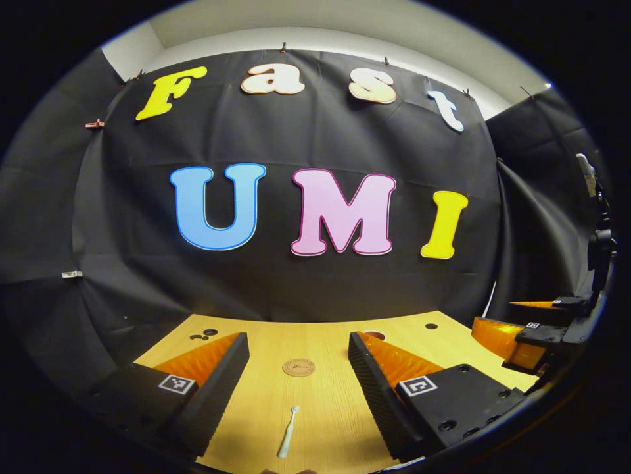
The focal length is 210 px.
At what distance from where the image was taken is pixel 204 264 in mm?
673

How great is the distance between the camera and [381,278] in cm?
76.3

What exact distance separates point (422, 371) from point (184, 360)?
0.475 feet

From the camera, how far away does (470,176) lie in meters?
0.729

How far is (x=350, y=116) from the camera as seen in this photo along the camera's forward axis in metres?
0.668

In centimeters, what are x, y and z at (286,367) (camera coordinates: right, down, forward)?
(-7.5, 40.6, 47.5)

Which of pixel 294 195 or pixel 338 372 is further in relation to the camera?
pixel 294 195

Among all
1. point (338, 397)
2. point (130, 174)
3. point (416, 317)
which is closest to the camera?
point (338, 397)

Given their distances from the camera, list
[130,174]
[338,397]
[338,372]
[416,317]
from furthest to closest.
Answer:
[416,317]
[130,174]
[338,372]
[338,397]

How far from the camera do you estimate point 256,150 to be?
0.641m

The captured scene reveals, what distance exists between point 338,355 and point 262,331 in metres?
0.293

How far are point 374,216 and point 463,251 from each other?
490mm

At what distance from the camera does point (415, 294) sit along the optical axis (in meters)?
0.788

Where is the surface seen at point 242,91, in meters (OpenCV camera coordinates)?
(-0.272, -0.649, 0.601)

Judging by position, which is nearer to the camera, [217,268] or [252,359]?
[252,359]

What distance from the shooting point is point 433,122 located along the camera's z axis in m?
0.685

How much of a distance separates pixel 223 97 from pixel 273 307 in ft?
3.114

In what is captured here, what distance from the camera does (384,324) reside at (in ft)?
2.421

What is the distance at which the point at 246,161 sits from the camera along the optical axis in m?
0.638

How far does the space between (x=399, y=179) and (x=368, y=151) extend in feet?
0.533

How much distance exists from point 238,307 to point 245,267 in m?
0.186

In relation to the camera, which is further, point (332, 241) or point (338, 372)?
point (332, 241)

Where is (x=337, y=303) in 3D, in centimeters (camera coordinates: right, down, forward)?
(8.6, 28.4, 76.3)
